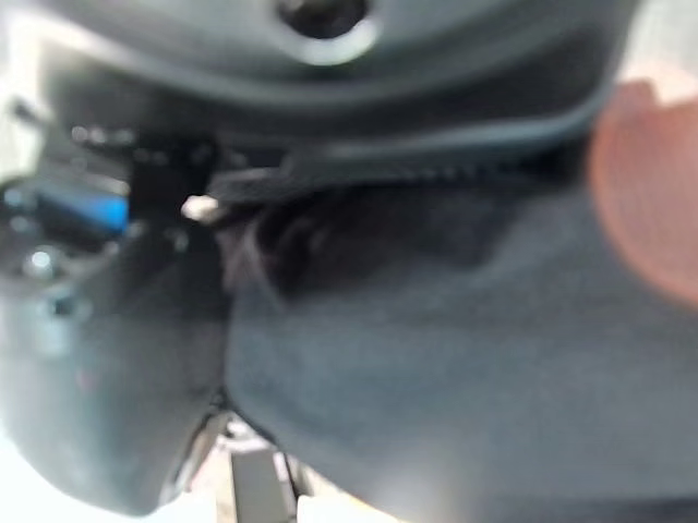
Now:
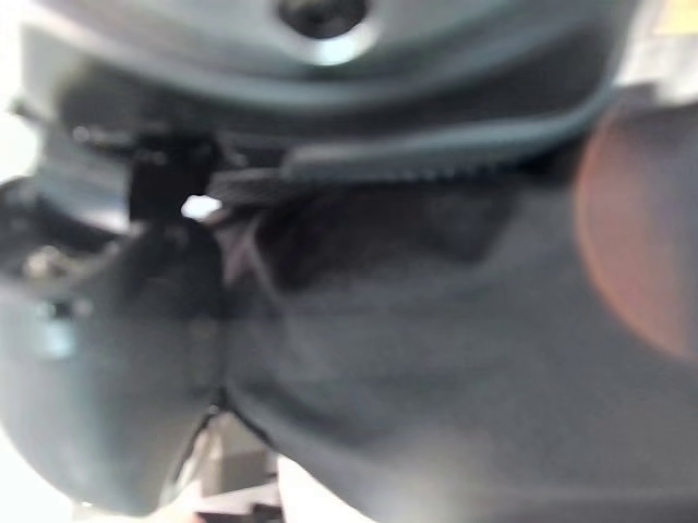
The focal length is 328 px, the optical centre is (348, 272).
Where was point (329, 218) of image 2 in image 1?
moved
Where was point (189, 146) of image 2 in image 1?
on the gripper
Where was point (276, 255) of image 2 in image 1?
moved
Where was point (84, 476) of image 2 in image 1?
on the gripper
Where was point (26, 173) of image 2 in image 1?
on the gripper
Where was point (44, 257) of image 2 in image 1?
on the gripper
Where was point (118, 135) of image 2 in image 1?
on the gripper
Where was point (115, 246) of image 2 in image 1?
on the gripper
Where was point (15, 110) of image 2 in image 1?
on the gripper
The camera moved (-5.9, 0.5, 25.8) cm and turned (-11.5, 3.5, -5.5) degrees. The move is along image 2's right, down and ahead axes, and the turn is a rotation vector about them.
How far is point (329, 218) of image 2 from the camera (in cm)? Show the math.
In image 1: it moved, so can't triangulate
Depth ≈ 9.9 cm
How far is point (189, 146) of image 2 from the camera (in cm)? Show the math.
In image 1: it moves with the camera, so can't triangulate
Depth ≈ 6.5 cm
